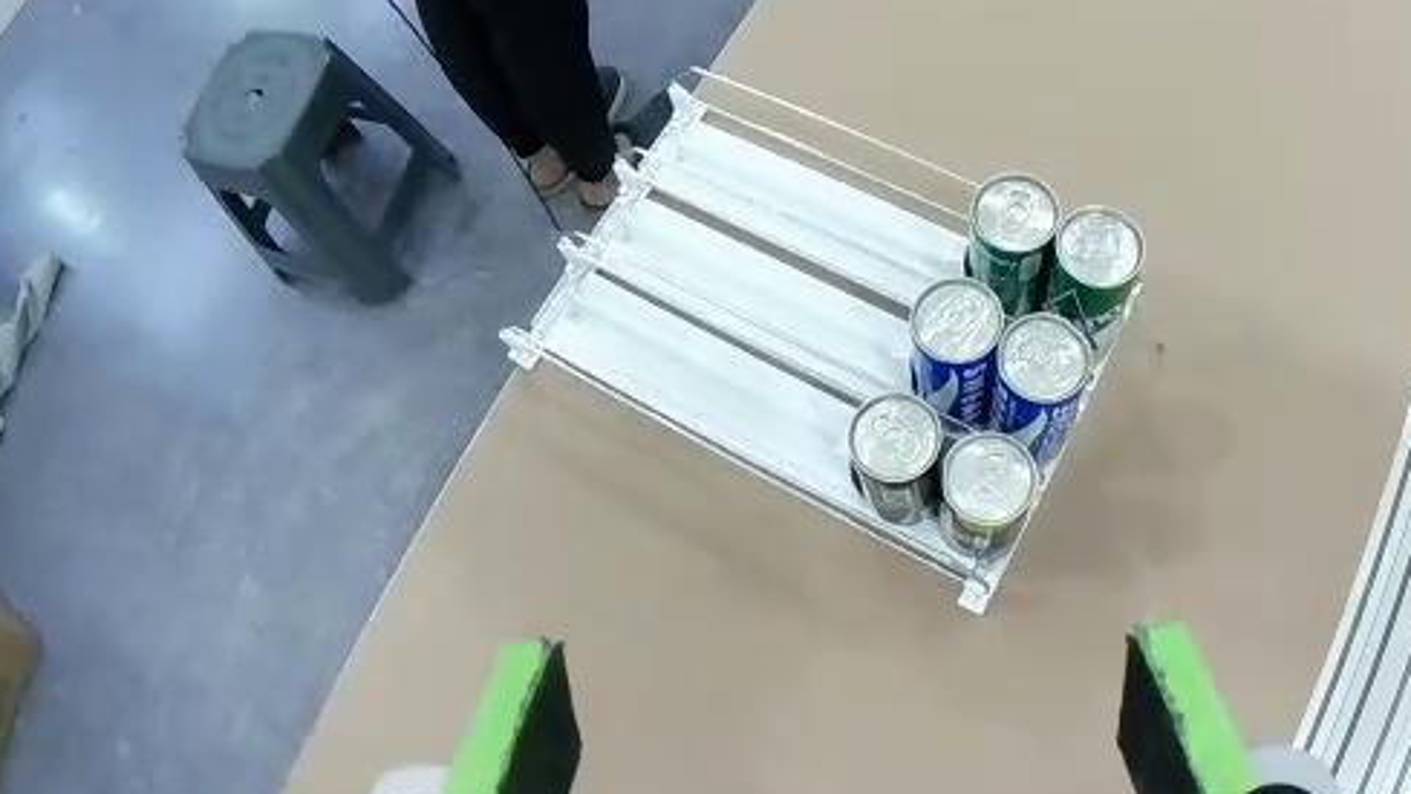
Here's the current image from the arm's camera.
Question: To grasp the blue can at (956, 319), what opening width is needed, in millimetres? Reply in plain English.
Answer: The width across the blue can at (956, 319) works out to 44mm.

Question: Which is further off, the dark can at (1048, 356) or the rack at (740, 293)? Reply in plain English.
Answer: As for the dark can at (1048, 356) and the rack at (740, 293), the farther away is the rack.

